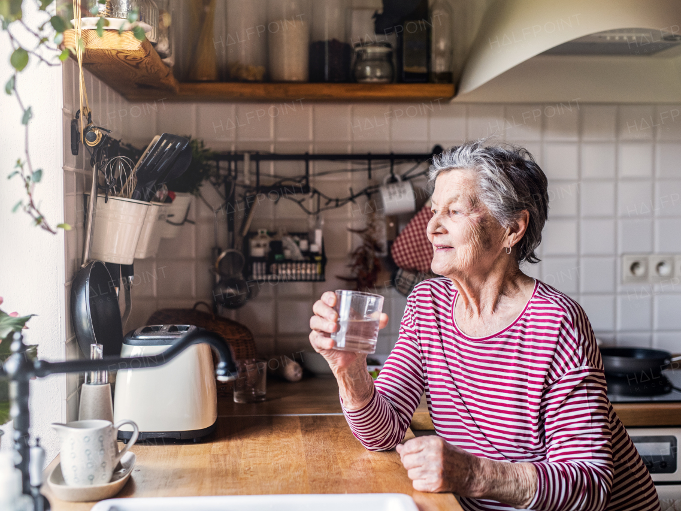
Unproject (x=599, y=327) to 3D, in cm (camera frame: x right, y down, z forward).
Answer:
(90, 25, 213)

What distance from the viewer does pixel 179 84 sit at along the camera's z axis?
6.01 feet

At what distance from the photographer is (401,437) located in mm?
1253

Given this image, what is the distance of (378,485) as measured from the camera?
1.05 m

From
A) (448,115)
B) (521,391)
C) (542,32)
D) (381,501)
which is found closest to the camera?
(381,501)

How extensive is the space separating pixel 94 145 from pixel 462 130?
48.0 inches

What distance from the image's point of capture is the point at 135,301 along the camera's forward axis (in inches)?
73.9

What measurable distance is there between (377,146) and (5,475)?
1528 millimetres

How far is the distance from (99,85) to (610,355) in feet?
5.55

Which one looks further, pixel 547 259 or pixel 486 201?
pixel 547 259

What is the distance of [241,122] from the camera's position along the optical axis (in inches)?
78.6

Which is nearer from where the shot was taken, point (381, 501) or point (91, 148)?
point (381, 501)

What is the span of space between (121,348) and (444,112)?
1.29m

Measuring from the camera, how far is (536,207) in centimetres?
130

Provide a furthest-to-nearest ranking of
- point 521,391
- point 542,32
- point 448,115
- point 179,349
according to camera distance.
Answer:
1. point 448,115
2. point 542,32
3. point 521,391
4. point 179,349

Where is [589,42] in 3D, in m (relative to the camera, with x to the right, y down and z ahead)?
(0.72, -0.62, 1.77)

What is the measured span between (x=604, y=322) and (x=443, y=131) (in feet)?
2.85

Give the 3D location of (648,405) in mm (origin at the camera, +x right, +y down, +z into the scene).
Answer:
(807, 394, 1598)

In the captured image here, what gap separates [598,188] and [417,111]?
0.68 meters

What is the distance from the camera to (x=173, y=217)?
1850 mm

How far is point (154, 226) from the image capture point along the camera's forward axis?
172cm

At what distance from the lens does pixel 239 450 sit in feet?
4.04
